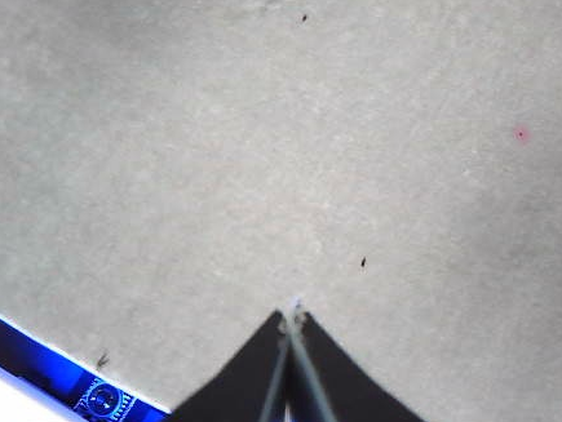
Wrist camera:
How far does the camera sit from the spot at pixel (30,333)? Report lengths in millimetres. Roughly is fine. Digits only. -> 342
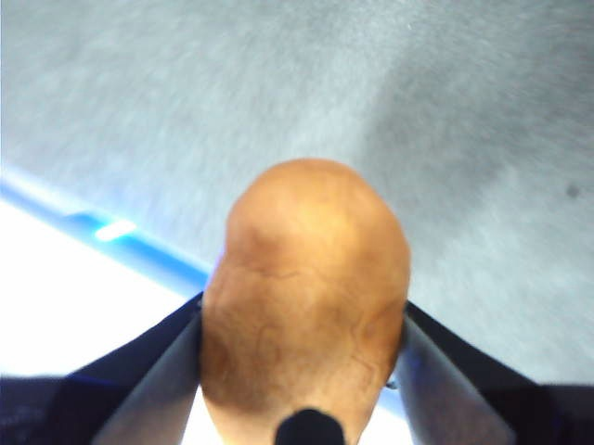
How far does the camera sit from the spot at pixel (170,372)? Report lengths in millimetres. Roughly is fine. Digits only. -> 93
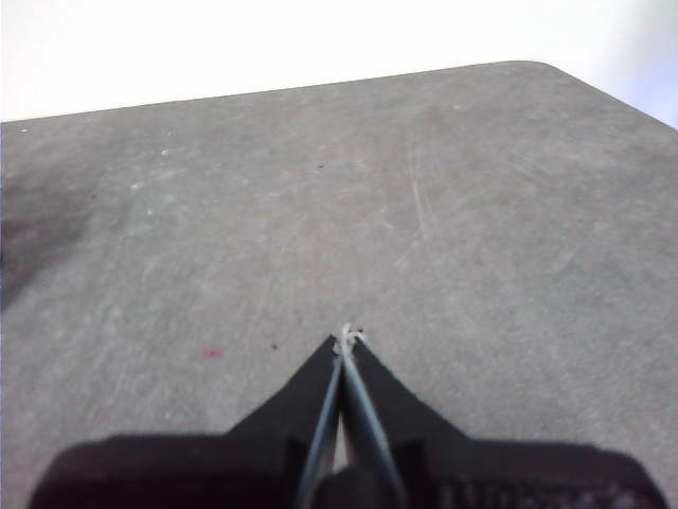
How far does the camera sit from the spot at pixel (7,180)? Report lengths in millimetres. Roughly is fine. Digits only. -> 518
